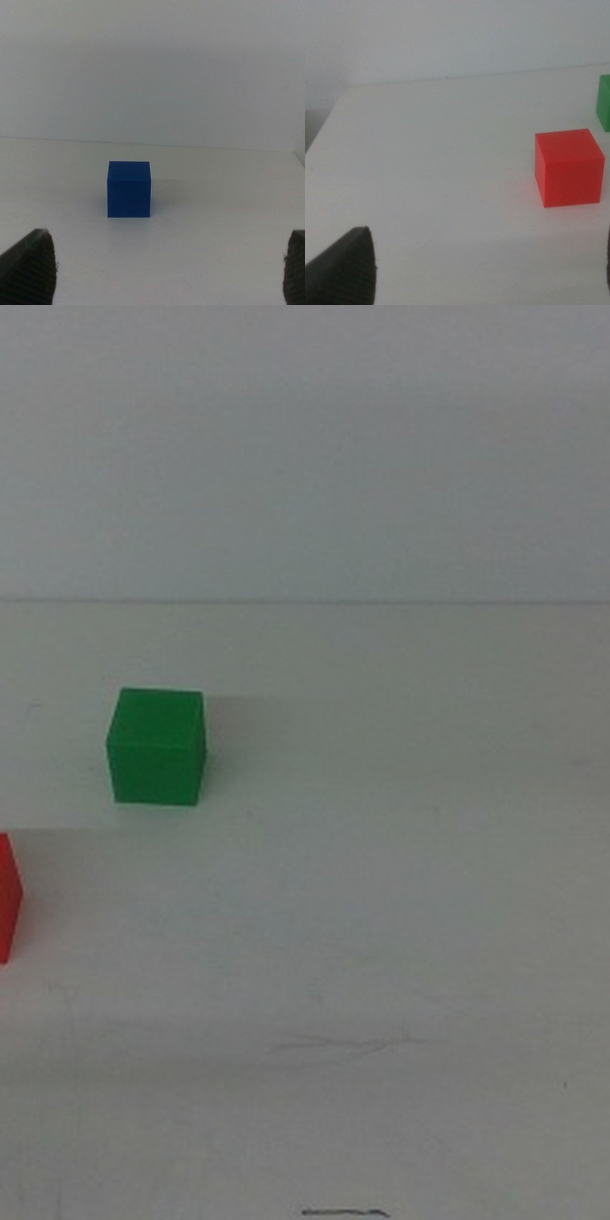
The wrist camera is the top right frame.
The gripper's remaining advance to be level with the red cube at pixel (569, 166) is 18.9 cm.
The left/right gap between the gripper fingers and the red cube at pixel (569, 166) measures 6.8 cm to the right.
